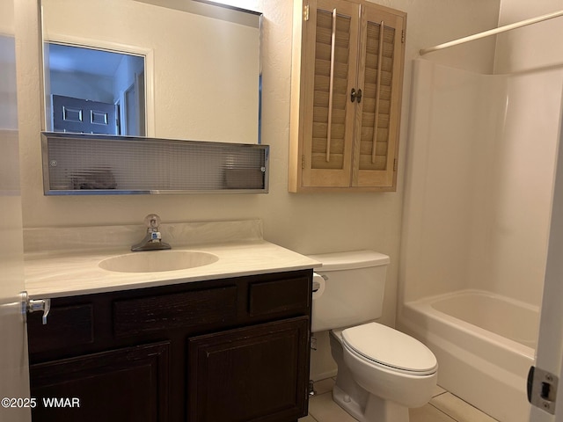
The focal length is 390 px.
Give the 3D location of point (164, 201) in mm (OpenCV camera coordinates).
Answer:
(-526, -41, 1737)

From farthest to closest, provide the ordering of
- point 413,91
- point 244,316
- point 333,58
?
point 413,91 > point 333,58 > point 244,316

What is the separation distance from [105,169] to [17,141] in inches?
33.3

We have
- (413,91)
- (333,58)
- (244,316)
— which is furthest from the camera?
(413,91)

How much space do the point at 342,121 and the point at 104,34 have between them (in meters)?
1.15

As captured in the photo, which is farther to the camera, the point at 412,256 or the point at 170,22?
the point at 412,256

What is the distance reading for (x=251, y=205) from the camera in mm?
1941

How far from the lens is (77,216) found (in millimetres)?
1588

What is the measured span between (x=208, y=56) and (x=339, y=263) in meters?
1.15

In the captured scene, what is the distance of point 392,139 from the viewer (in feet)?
7.17

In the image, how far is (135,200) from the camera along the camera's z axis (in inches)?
66.1

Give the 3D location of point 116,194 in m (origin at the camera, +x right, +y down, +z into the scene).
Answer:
(-0.68, -0.07, 1.61)

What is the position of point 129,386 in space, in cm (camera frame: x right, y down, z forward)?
(-49, 56, 125)

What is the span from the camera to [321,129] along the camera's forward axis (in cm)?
197

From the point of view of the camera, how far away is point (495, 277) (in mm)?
2684

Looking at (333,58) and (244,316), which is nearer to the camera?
(244,316)

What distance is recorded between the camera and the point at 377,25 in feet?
6.70

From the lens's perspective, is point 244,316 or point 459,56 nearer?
point 244,316

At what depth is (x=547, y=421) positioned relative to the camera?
0.56 meters

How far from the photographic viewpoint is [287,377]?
156cm

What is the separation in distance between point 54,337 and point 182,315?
378 millimetres

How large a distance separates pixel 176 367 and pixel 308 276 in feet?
1.95

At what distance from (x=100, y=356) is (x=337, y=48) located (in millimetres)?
1691
